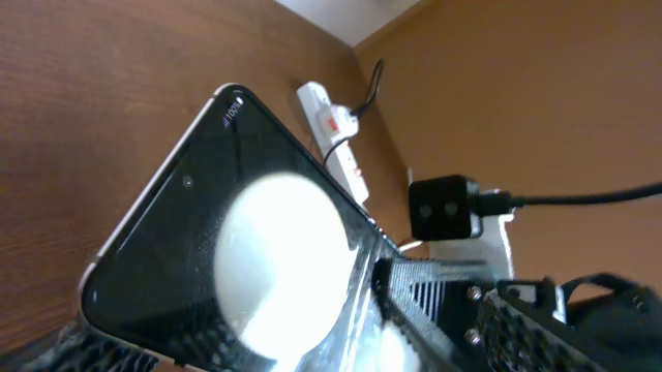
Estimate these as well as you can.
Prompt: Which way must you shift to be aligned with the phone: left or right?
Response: left

